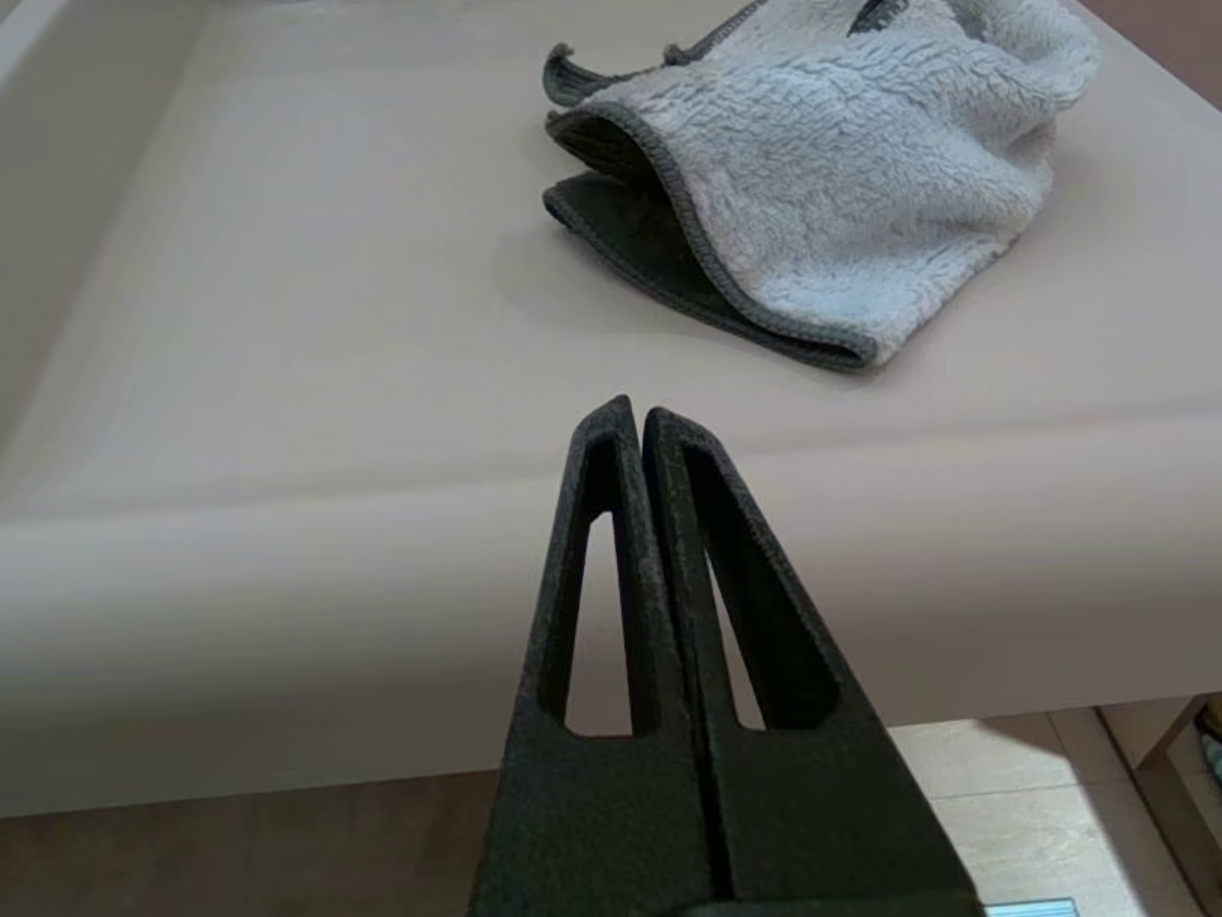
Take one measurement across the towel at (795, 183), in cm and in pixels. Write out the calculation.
Real size ≈ 13.4 cm
Opposite edges: (587, 243), (1070, 106)
Apparent size = √((1070 − 587)² + (243 − 106)²) = 502 px
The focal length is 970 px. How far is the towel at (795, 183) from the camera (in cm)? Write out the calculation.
Depth = focal length × real size ÷ apparent size = 970 × 13.4 ÷ 502 = 25.9 cm
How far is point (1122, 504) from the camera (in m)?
0.208
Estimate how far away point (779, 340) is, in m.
0.248
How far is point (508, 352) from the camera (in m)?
0.254
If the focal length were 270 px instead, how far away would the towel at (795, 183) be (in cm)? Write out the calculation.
Depth = focal length × real size ÷ apparent size = 270 × 13.4 ÷ 502 = 7.2 cm
